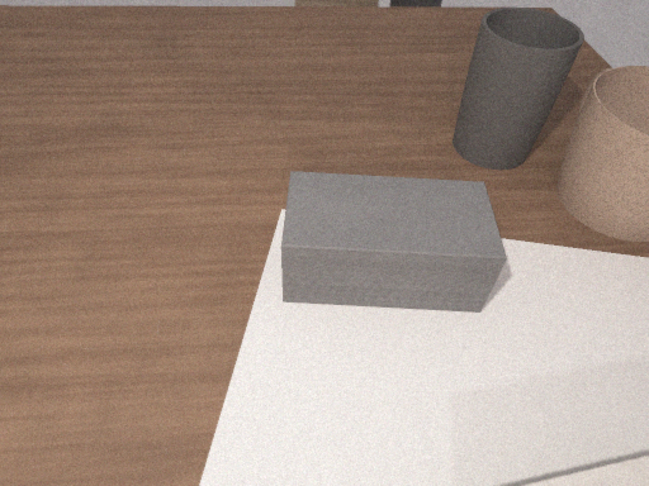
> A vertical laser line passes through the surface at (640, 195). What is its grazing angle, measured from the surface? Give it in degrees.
Roughly 5 deg.
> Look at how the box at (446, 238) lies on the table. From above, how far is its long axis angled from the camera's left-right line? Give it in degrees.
Roughly 2 deg.
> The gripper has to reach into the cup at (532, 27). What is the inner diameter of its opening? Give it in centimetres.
Roughly 5.9 cm.
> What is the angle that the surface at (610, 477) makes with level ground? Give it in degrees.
Roughly 0 deg.
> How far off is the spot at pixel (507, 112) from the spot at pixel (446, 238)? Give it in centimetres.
Roughly 13.4 cm.
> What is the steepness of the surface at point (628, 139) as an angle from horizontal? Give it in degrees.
Roughly 89 deg.
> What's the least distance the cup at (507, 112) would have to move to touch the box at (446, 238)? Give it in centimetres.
Roughly 7.9 cm.
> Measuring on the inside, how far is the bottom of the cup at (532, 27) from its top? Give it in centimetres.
Roughly 9.2 cm.
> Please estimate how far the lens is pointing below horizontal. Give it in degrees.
Roughly 47 deg.
